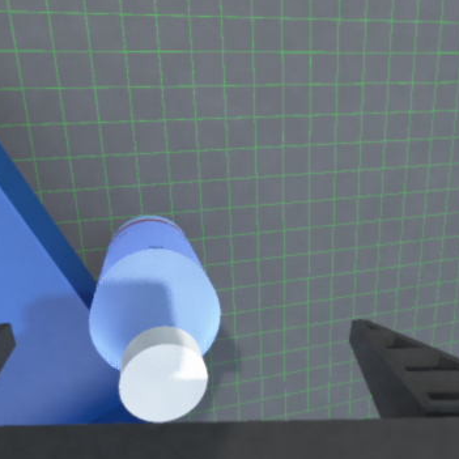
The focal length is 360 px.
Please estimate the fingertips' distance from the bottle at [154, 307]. roughly 30 mm
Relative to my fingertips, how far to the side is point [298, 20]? 73 mm right
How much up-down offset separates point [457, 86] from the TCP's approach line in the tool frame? 72 mm up
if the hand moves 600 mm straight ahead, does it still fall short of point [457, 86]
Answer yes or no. no
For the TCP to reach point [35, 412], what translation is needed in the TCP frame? 130 mm left, 162 mm down, 115 mm forward
